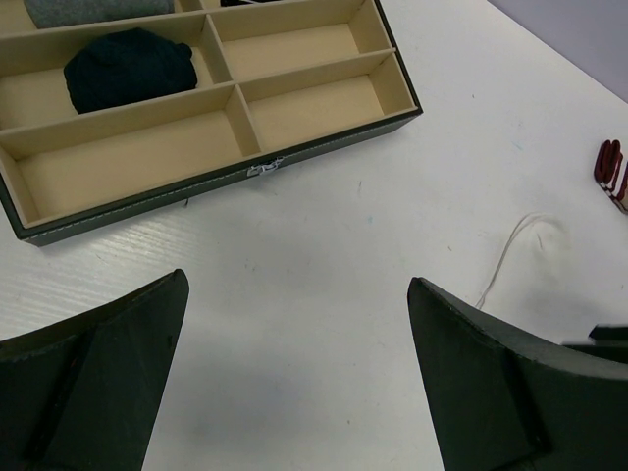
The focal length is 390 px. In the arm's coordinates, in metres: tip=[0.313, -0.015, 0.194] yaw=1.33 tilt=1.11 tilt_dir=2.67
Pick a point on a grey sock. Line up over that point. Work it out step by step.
Grey sock: at (53, 17)
Where the gripper would land: (212, 295)
Error right in the picture ≈ -0.126 m
Error up in the picture ≈ 0.184 m
Picture right, in the arm's axes = (cos(yaw), sin(yaw)) = (cos(1.33), sin(1.33)) = (0.238, 0.971)
Picture up, in the arm's axes = (-sin(yaw), cos(yaw)) = (-0.971, 0.238)
Move = error right × picture right + error up × picture up = -0.126 × (0.238, 0.971) + 0.184 × (-0.971, 0.238) = (-0.209, -0.079) m
New position = tip + move = (0.313, -0.015) + (-0.209, -0.079) = (0.104, -0.094) m
Distance to move = √((-0.209)² + (-0.079)²) = 0.223 m
Lined up before moving (within 0.02 m)? 0.223 ≥ 0.02, so no
